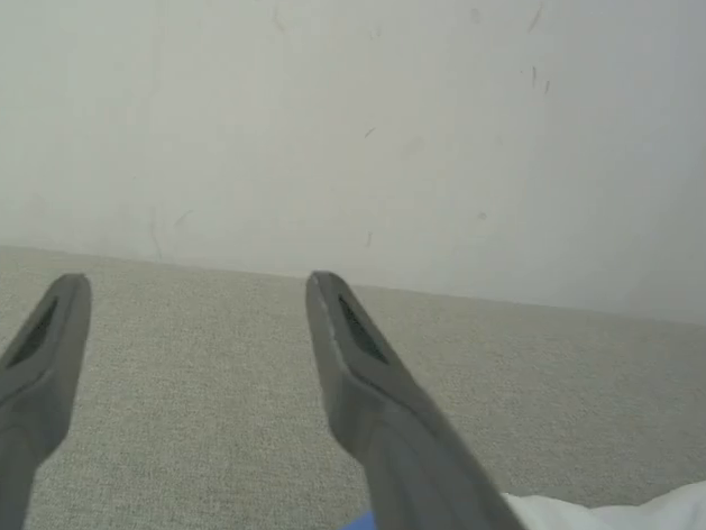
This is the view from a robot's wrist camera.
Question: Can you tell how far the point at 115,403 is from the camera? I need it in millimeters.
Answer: Roughly 314 mm from the viewpoint.

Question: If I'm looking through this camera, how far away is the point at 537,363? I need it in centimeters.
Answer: The depth is 45.9 cm.

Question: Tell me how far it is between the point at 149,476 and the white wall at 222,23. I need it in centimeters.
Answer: They're about 45.6 cm apart.

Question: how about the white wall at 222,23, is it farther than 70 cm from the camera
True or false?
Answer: false

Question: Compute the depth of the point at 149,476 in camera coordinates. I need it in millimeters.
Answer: Roughly 276 mm.

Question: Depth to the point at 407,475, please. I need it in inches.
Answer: Looks like 2.8 in.

